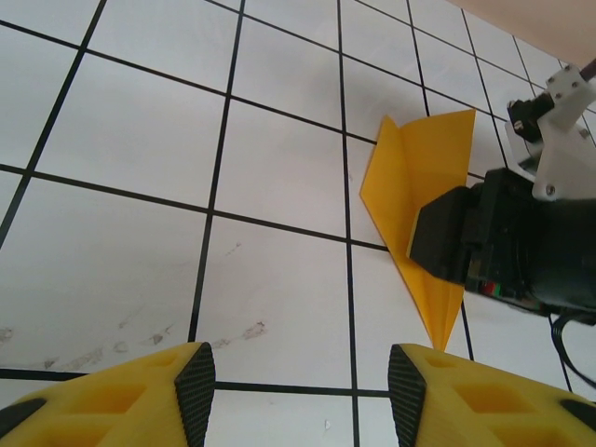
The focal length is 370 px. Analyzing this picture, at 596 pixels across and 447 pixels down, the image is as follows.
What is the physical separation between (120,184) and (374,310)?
7.09 inches

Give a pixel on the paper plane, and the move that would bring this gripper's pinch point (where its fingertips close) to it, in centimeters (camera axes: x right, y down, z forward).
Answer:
(403, 171), offset (9.2, -8.1, 22.5)

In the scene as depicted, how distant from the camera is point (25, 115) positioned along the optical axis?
8.27 inches

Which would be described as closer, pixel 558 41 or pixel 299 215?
pixel 299 215

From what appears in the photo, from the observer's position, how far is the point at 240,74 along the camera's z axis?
0.291 m

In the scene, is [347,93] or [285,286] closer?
[285,286]

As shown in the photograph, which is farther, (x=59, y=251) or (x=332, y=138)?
(x=332, y=138)

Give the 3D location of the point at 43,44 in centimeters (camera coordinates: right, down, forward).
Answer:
(-16.2, -11.6, 23.4)

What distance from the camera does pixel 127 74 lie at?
0.819ft

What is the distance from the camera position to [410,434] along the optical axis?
7.8 centimetres

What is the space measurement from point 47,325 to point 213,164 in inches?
5.16

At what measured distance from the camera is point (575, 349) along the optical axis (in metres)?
0.315

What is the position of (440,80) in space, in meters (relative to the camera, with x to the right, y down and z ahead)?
(0.160, -0.162, 0.408)

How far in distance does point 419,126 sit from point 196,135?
0.196 m

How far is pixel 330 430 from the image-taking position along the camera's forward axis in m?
0.205

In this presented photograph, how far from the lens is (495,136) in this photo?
40.7 centimetres

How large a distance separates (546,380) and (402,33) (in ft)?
1.222

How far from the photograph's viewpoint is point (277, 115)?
11.39 inches
